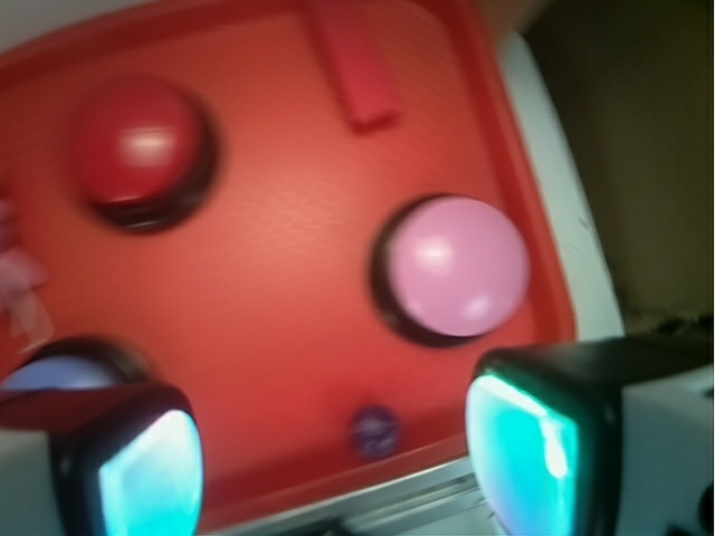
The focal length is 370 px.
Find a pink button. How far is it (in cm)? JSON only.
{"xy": [458, 257], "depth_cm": 19.2}
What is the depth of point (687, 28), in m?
0.16
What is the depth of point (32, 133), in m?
0.21
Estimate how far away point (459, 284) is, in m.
0.19
